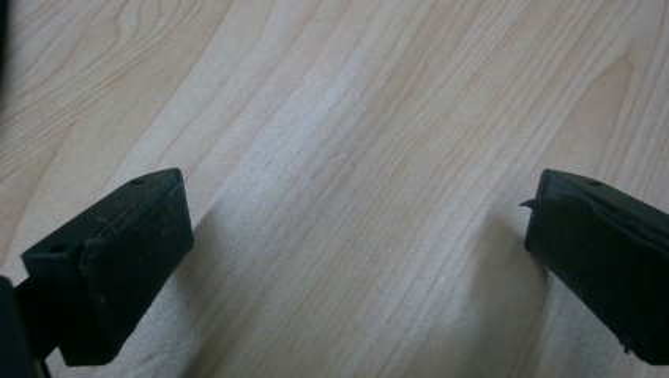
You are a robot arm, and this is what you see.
Input: What's the depth to the point at <295, 167> (inches)?
Output: 4.1 in.
Input: what is distance of the point at <575, 98> to the camera
Measure in inches.
Output: 4.5 in.
Input: Say which is nearer to the lens: the point at <606, 59> or the point at <344, 203>.
Output: The point at <344, 203>.
Input: Find out if the point at <565, 87> is farther than 10 in from the camera
Write 1 for yes and 0 for no.
Output: 0
Input: Tell me the distance between the camera and the point at <538, 131>. Measure in inches.
Output: 4.3 in.
